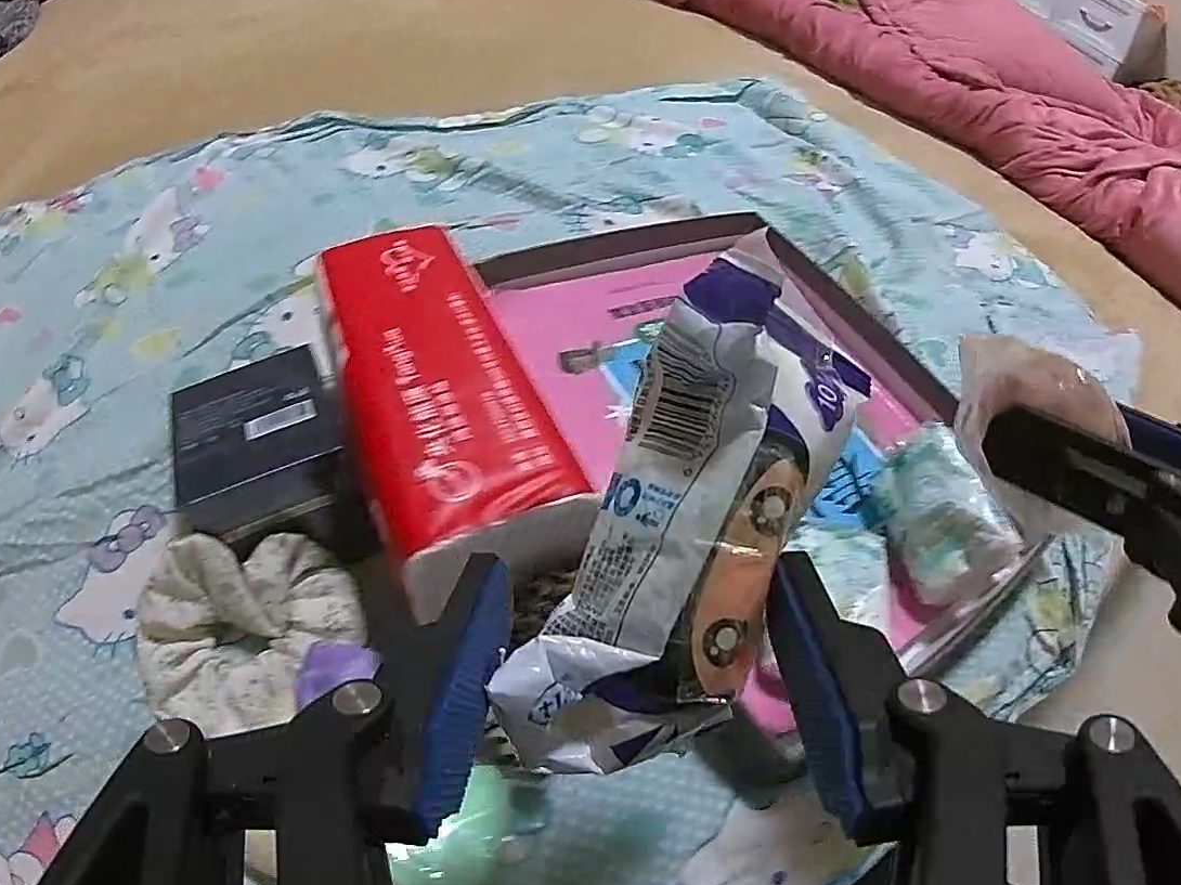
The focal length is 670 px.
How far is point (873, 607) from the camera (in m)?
0.267
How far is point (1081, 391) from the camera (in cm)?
14.4
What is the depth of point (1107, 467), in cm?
12.1
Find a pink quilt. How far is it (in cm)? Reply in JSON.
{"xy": [941, 43], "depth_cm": 78.9}
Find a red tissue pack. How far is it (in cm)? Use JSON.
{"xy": [465, 459], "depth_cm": 21.8}
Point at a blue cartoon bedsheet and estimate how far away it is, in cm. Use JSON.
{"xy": [609, 884], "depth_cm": 19.6}
